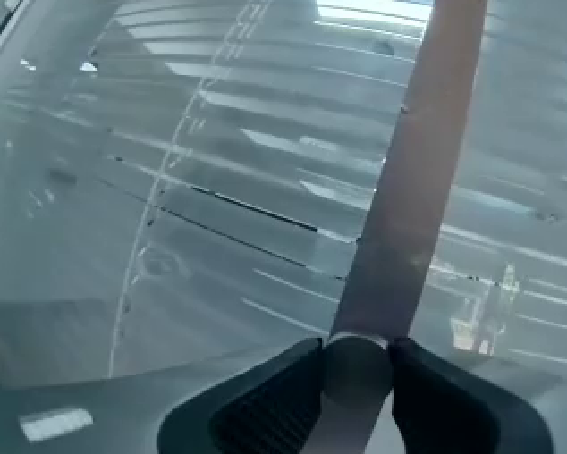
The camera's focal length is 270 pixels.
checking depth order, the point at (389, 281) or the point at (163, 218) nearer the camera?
the point at (389, 281)
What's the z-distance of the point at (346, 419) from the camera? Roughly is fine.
approx. 100 mm
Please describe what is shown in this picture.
The picture shows two dark gripper jaws at the bottom, a long brownish strip rising between them, and a glossy grey surface with streaked reflections behind.
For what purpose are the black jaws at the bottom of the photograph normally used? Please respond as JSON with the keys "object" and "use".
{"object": "black gripper jaws", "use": "grasping and holding objects"}
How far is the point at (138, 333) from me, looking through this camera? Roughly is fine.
approx. 211 mm
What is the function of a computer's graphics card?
A graphics card processes and renders images for output to a display.
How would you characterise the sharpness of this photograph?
Rather soft and blurry.
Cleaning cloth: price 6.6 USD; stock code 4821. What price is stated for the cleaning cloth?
6.6 USD
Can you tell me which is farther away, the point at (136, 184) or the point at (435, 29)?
the point at (136, 184)
